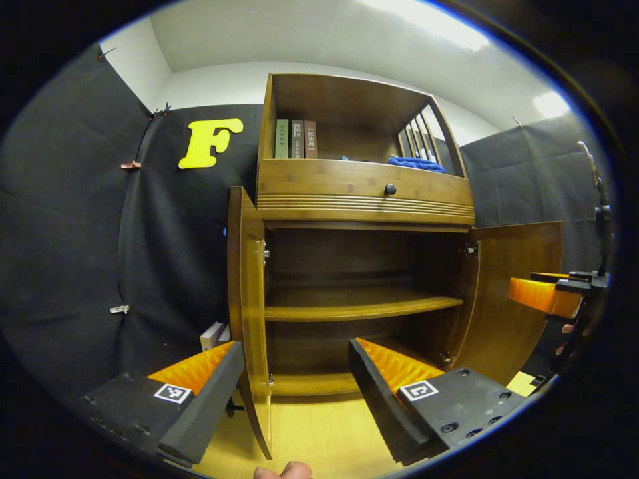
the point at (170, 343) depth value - 69.6 centimeters.
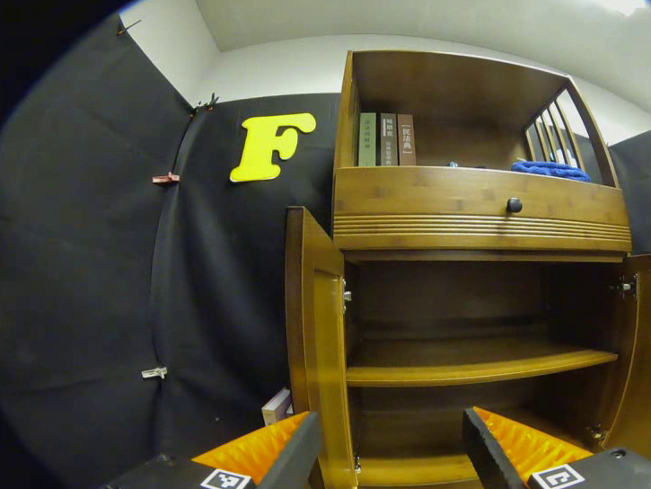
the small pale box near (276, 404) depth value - 55.6 centimeters.
